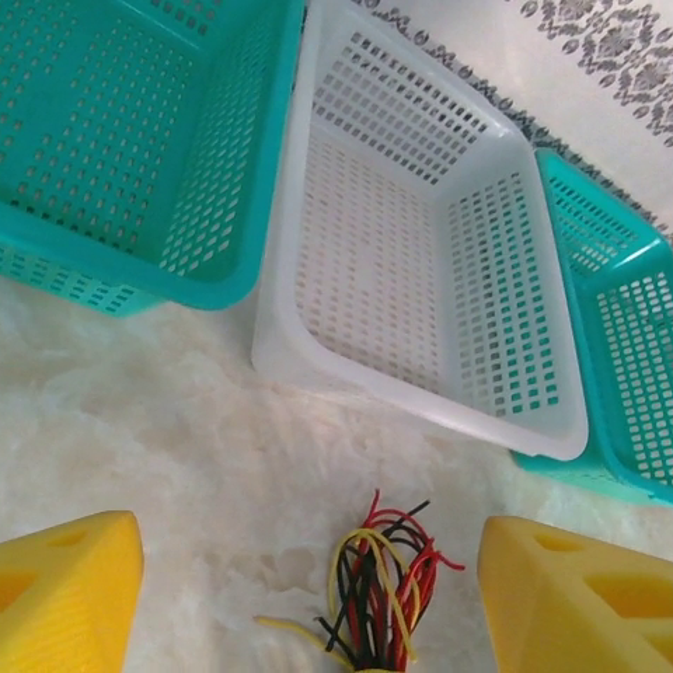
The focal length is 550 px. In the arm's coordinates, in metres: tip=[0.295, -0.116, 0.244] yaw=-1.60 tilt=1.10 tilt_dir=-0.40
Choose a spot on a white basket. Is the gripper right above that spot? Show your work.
White basket: pixel (414, 293)
Going straight down, the gripper lands at: (24, 612)
Gap right in the image: about 0.261 m
Gap up in the image: about 0.276 m
Image right, in the arm's axes = (cos(yaw), sin(yaw)) = (cos(-1.60), sin(-1.60)) = (-0.029, -1.000)
Image up, in the arm's axes = (-sin(yaw), cos(yaw)) = (1.000, -0.029)
Move = gap right * image right + gap up * image up = 0.261 * (-0.029, -1.000) + 0.276 * (1.000, -0.029) = (0.268, -0.269) m
Target = tip + move = (0.295, -0.116) + (0.268, -0.269) = (0.563, -0.385) m
Length of the move = sqrt(0.268^2 + (-0.269)^2) = 0.380 m
Lined up (within 0.02 m)? 0.380 >= 0.02, so no
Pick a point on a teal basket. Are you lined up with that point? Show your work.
Teal basket: pixel (83, 150)
Going straight down, the gripper lands at: (24, 612)
Gap right in the image: about -0.035 m, after correcting for the viewing angle (in raw pixels, the point is right of the landing spot)
Gap up in the image: about 0.280 m
Image right, in the arm's axes = (cos(yaw), sin(yaw)) = (cos(-1.60), sin(-1.60)) = (-0.029, -1.000)
Image up, in the arm's axes = (-sin(yaw), cos(yaw)) = (1.000, -0.029)
Move = gap right * image right + gap up * image up = -0.035 * (-0.029, -1.000) + 0.280 * (1.000, -0.029) = (0.281, 0.027) m
Target = tip + move = (0.295, -0.116) + (0.281, 0.027) = (0.576, -0.089) m
Length of the move = sqrt(0.281^2 + 0.027^2) = 0.282 m
Lined up (within 0.02 m)? 0.282 >= 0.02, so no
